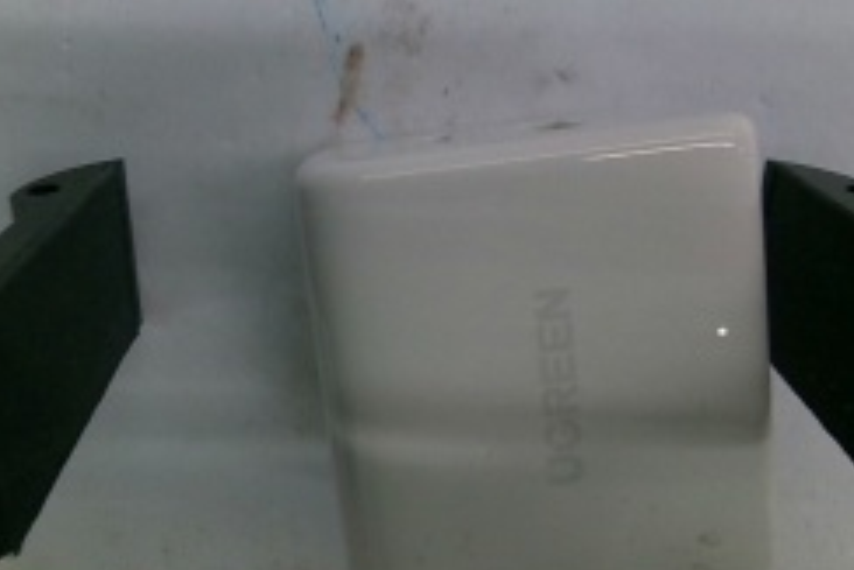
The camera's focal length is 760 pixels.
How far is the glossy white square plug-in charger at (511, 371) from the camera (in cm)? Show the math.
Physical span ≈ 4.4 cm
Edges: (328, 388), (764, 349)
Apparent span = √((764 − 328)² + (388 − 349)²) = 438 px
Distance from the camera = focal length × physical span ÷ apparent span = 760 × 4.4 ÷ 438 = 7.6 cm
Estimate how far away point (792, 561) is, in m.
0.11
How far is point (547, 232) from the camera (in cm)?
7.5
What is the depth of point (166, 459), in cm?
10.4
